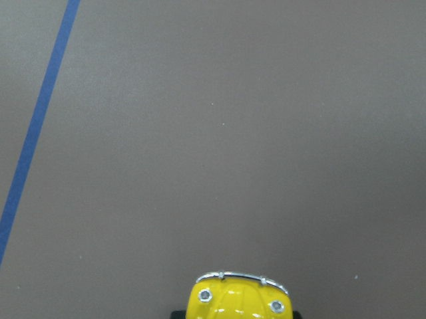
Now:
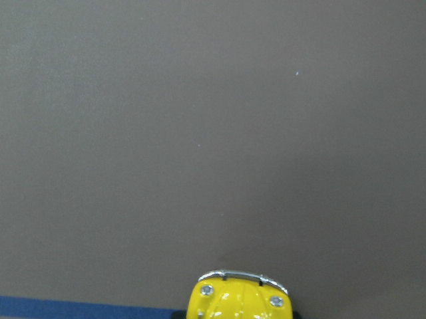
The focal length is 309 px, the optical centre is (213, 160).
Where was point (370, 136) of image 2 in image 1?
out of view
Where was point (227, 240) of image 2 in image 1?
out of view
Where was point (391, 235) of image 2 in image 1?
out of view
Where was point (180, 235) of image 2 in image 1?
out of view
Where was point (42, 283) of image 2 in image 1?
out of view
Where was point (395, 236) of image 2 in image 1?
out of view
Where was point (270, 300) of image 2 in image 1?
moved
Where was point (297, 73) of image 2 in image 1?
[355, 274]
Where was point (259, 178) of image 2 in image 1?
out of view
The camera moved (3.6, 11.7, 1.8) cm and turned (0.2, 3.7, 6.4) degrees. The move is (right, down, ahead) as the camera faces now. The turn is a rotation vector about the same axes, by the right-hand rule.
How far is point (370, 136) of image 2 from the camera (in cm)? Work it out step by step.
In image 1: out of view, so can't triangulate
Depth ≈ 17.7 cm
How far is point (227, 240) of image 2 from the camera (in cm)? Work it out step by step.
In image 1: out of view, so can't triangulate
Depth ≈ 16.7 cm
